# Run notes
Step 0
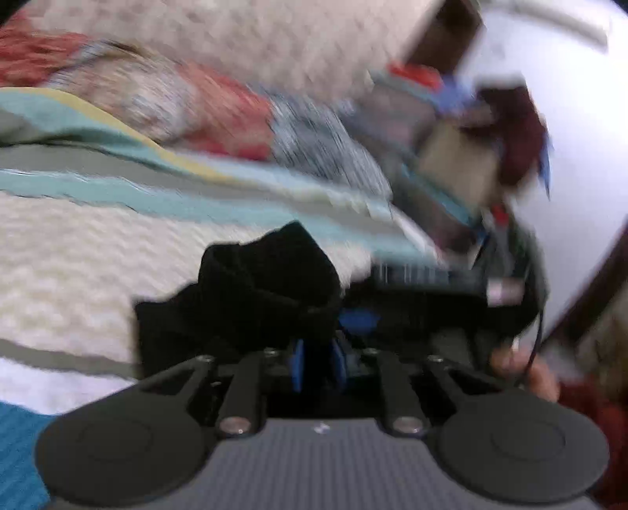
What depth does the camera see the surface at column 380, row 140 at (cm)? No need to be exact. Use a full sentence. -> The surface at column 380, row 140 lies at roughly 119 cm from the camera.
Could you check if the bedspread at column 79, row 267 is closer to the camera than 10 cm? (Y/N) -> N
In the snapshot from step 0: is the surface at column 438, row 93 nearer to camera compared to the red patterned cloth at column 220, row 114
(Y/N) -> N
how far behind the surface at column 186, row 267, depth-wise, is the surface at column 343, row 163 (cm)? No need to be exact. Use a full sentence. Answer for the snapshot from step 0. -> The range offset of the surface at column 343, row 163 beyond the surface at column 186, row 267 is 56 cm.
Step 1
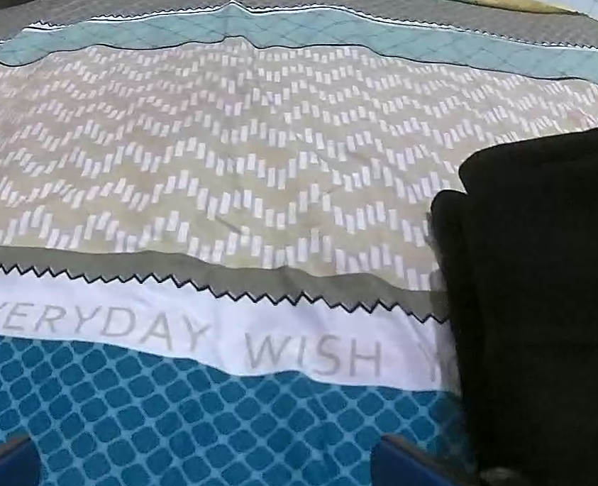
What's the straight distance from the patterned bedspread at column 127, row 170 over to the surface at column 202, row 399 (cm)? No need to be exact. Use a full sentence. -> The surface at column 202, row 399 lies at a distance from the patterned bedspread at column 127, row 170 of about 16 cm.
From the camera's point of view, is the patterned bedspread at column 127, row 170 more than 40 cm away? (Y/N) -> N
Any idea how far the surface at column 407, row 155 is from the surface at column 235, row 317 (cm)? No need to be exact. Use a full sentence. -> The surface at column 235, row 317 lies at a distance from the surface at column 407, row 155 of about 17 cm.
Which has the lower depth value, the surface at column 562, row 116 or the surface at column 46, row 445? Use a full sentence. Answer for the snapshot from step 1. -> For the surface at column 562, row 116 versus the surface at column 46, row 445, closer to the camera is the surface at column 46, row 445.
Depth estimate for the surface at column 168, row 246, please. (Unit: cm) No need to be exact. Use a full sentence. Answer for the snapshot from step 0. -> The surface at column 168, row 246 has a depth from the camera of 37 cm.
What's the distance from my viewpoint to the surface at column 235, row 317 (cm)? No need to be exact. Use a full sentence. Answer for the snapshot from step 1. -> The surface at column 235, row 317 has a depth from the camera of 24 cm.
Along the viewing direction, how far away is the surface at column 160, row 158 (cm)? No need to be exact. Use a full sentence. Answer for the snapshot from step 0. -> The depth of the surface at column 160, row 158 is 51 cm.
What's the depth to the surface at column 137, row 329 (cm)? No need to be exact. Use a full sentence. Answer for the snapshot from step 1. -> The camera sees the surface at column 137, row 329 at a depth of 23 cm.
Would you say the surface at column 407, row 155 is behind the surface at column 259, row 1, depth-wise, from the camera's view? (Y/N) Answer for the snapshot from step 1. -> N
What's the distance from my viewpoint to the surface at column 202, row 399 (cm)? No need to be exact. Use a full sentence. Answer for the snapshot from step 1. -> The camera sees the surface at column 202, row 399 at a depth of 21 cm.
